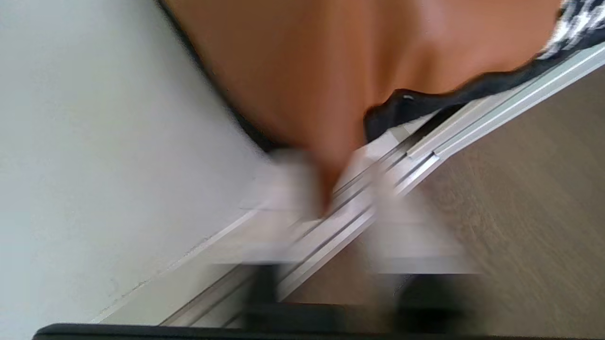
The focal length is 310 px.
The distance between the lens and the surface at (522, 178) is 0.95 m.
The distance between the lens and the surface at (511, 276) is 0.80 m.
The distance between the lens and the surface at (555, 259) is 0.87 m.
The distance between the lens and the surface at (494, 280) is 0.78 m.
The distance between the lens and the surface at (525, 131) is 1.04 m.
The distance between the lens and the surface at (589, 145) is 1.07 m.
